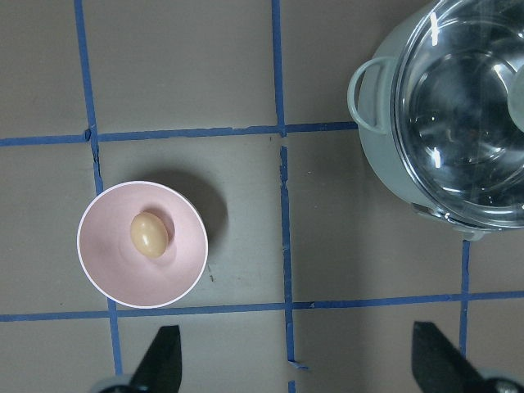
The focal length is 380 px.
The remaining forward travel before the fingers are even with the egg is 30.1 centimeters.
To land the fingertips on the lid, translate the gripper 21.7 centimeters to the right, 9.8 centimeters up and 30.4 centimeters forward.
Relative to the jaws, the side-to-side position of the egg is 15.4 centimeters to the left.
